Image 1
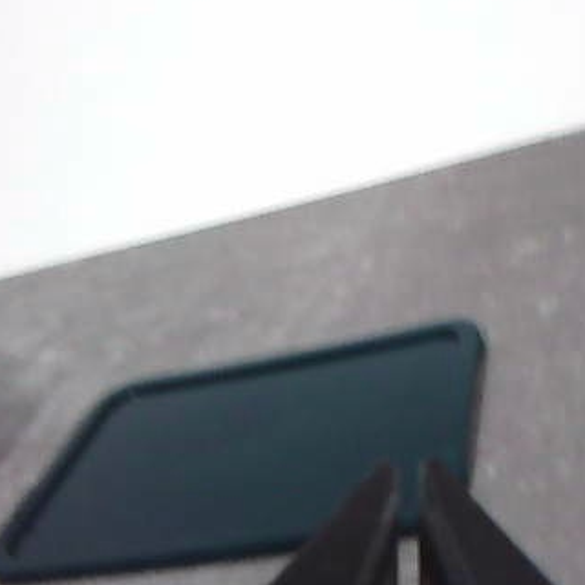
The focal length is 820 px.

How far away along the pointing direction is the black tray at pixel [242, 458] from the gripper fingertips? approximately 27.9 centimeters
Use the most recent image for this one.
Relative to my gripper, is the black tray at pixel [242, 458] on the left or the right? left
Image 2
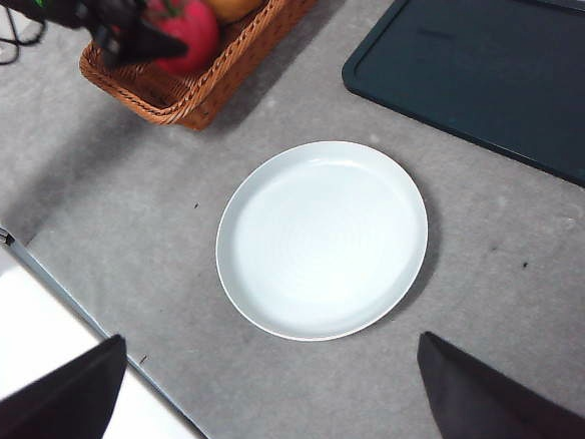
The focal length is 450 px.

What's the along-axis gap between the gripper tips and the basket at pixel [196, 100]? approximately 34.9 centimeters
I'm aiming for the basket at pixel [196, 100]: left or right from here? left
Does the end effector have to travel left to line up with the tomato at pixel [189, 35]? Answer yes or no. yes
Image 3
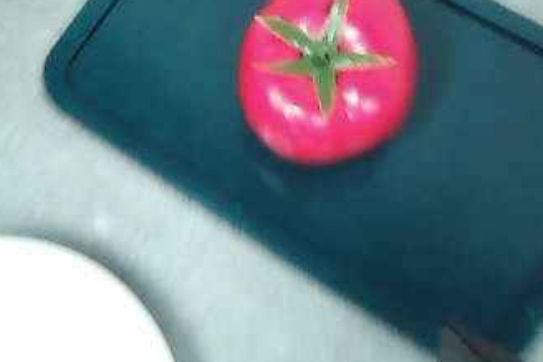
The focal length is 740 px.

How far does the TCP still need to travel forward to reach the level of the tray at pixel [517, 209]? approximately 20.7 centimeters
